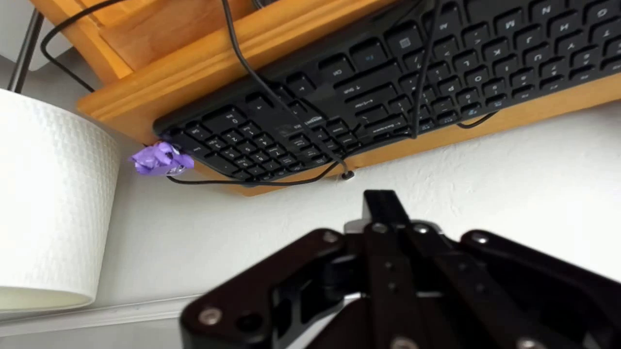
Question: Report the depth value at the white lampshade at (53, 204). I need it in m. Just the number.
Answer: 0.422

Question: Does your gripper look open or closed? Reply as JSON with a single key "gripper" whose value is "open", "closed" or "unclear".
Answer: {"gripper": "closed"}

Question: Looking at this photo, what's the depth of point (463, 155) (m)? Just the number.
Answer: 0.415

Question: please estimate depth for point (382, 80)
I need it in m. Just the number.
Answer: 0.253

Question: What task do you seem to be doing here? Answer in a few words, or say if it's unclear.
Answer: Unclear; nothing is being held

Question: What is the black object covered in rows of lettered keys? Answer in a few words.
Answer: A computer keyboard

